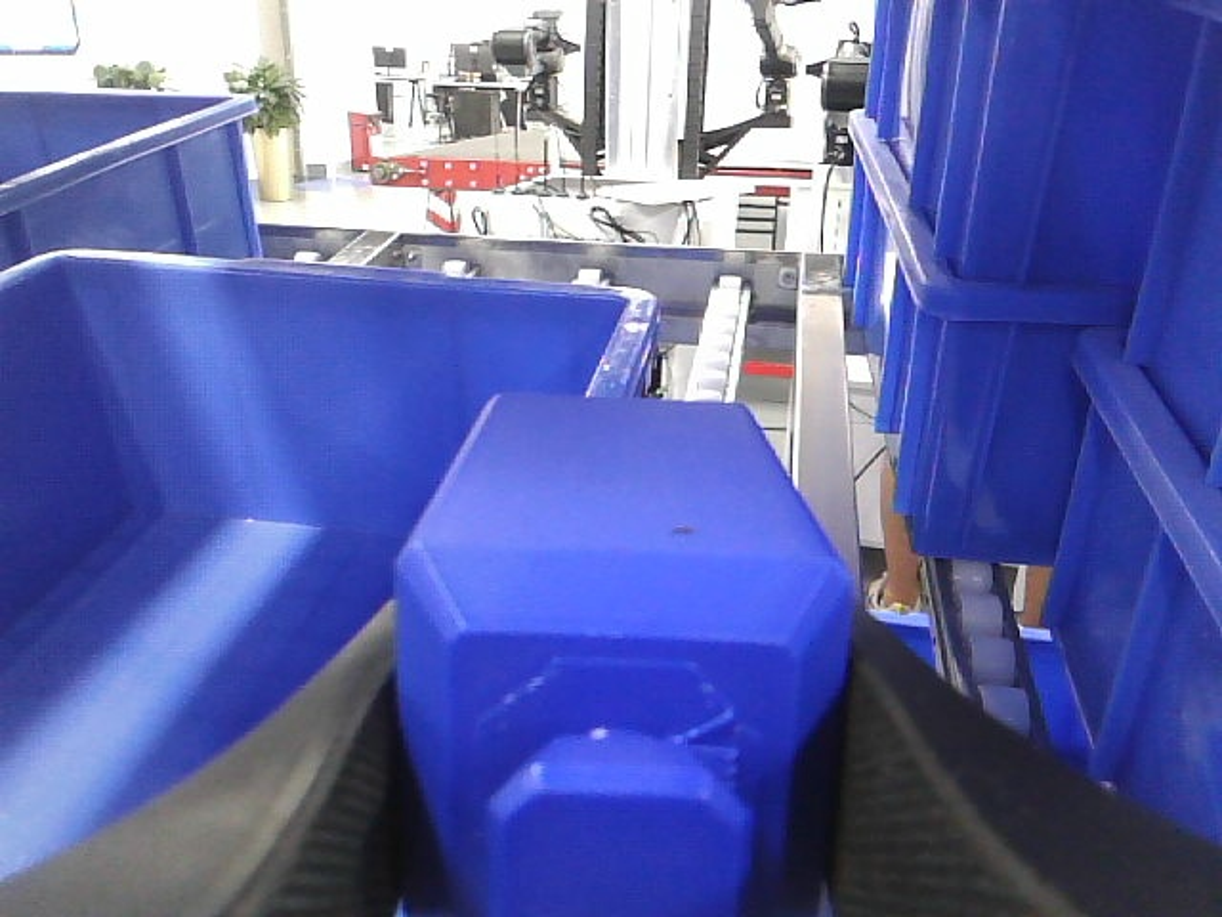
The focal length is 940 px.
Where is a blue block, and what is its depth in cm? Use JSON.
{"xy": [623, 650], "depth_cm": 8.0}
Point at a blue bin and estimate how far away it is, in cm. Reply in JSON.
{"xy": [172, 476], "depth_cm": 59.2}
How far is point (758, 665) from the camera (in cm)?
8.2
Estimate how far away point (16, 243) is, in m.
0.670
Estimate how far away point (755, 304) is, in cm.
98.8
